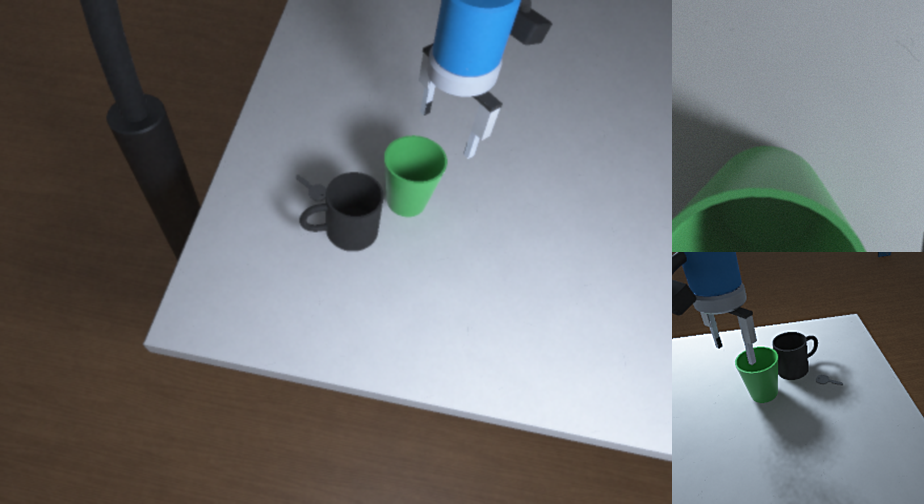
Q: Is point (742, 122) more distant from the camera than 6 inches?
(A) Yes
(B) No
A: A
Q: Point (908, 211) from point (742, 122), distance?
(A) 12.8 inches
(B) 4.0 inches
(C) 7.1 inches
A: B
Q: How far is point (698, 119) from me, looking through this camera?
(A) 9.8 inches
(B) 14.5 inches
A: A
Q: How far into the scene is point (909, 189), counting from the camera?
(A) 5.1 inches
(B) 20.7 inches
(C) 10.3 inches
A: C
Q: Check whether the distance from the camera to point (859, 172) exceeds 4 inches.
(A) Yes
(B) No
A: A
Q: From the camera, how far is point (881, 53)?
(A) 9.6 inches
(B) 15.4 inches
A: A
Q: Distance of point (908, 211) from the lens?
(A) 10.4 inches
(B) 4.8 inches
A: A
